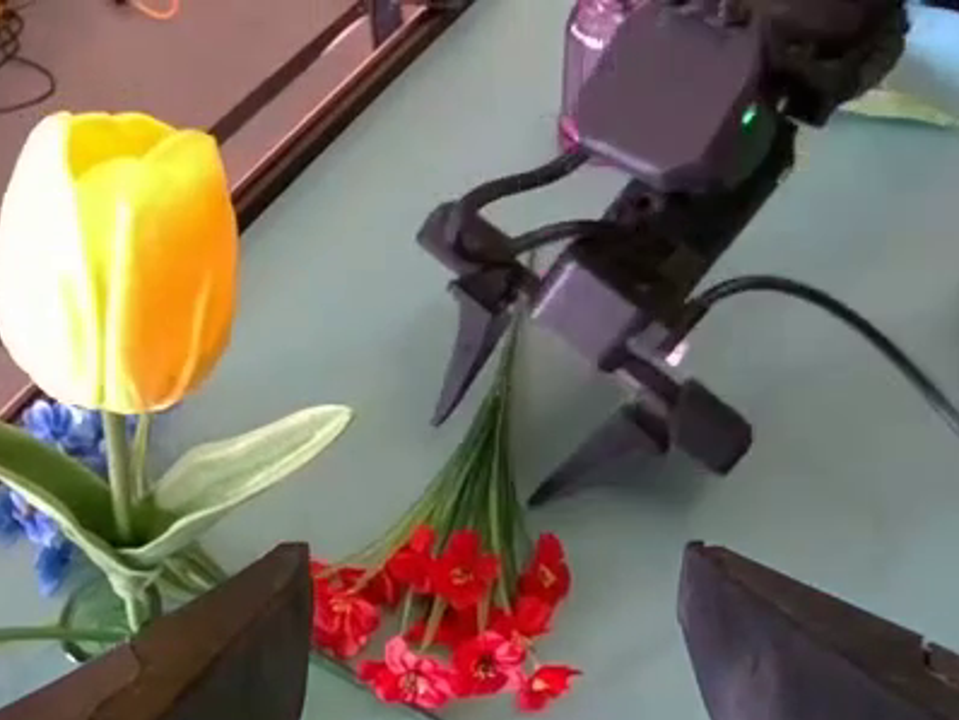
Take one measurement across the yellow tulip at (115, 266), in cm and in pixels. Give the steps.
Physical size ≈ 4.1 cm
Opposite edges: (115, 116), (115, 410)
Size in the image = 410 - 116 = 294 px
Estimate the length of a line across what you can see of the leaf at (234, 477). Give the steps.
Physical size ≈ 1.5 cm
Opposite edges: (211, 444), (248, 497)
Size in the image = sqrt((248 - 211)^2 + (497 - 444)^2) = 65 px
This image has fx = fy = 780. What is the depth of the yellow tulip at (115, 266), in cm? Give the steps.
Depth = focal length * physical size / size in the image = 780 * 4.1 / 294 = 10.9 cm
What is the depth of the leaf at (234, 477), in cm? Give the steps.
Depth = focal length * physical size / size in the image = 780 * 1.5 / 65 = 18.0 cm
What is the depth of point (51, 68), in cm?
219.1
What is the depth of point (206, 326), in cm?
11.6
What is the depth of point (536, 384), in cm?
45.4
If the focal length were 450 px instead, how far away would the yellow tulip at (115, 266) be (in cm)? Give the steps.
Depth = focal length * physical size / size in the image = 450 * 4.1 / 294 = 6.3 cm
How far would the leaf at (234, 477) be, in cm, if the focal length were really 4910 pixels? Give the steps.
Depth = focal length * physical size / size in the image = 4910 * 1.5 / 65 = 113.3 cm
